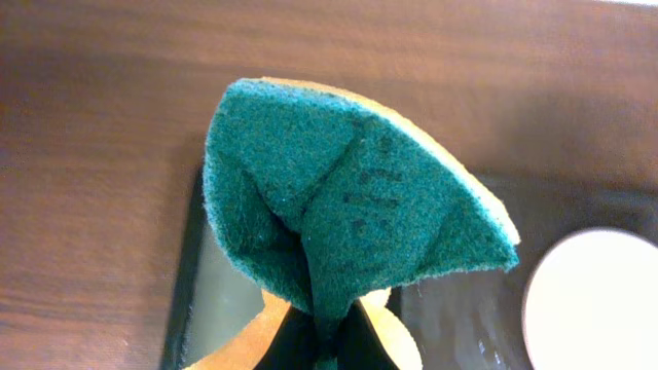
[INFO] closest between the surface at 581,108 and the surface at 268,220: the surface at 268,220
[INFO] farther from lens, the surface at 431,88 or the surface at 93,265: the surface at 431,88
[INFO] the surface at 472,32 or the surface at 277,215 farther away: the surface at 472,32
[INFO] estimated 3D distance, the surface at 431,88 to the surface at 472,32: 0.100 m
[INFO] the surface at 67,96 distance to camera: 0.339 m
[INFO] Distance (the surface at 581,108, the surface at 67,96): 0.571 m
